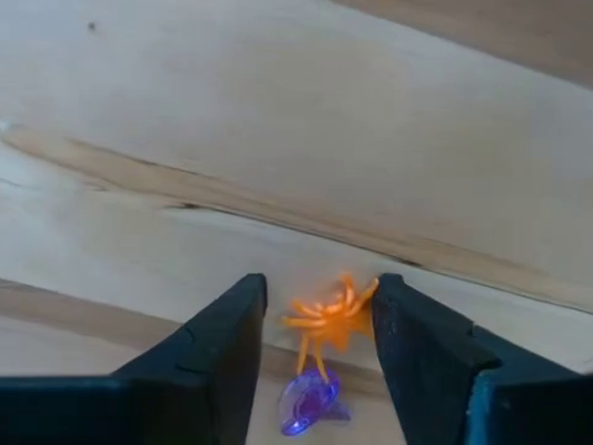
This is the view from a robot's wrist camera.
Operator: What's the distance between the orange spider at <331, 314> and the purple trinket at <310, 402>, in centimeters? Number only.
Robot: 3
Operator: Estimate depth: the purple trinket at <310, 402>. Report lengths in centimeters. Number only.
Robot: 12
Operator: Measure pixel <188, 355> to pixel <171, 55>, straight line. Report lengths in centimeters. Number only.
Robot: 6
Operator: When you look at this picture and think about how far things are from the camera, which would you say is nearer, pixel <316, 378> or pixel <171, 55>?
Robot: pixel <171, 55>
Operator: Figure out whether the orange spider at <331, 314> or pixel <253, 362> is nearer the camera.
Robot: pixel <253, 362>
